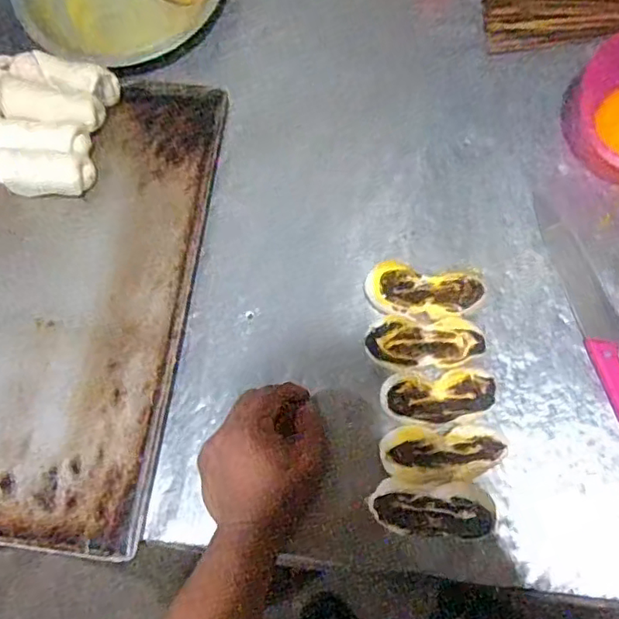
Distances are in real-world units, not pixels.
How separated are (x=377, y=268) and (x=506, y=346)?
0.135m

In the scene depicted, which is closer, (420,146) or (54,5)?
(420,146)

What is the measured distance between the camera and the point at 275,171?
595 millimetres

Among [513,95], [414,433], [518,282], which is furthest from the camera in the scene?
[513,95]

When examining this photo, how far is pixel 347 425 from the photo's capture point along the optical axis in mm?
489

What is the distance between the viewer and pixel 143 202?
0.585 m

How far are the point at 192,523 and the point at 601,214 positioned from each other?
18.32 inches

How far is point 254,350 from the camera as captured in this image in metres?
0.540

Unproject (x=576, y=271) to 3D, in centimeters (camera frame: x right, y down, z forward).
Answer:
(24.4, -3.3, 53.7)

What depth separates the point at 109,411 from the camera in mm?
519

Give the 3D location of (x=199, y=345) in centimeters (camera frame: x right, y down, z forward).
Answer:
(-9.9, 3.5, 54.0)

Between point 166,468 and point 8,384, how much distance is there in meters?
0.161

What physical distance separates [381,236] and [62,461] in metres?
0.349

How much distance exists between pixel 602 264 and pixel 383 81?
0.906 ft

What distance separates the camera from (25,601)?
128.7 centimetres

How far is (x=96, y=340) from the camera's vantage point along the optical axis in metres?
0.543

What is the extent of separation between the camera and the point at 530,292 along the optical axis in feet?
1.758

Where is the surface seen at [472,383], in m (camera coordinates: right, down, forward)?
(0.136, 0.063, 0.483)

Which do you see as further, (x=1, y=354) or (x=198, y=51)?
(x=198, y=51)

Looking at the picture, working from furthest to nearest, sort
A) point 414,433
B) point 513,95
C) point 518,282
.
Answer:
point 513,95 → point 518,282 → point 414,433

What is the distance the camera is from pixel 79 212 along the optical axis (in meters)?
0.585

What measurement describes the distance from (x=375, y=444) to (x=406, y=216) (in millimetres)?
218
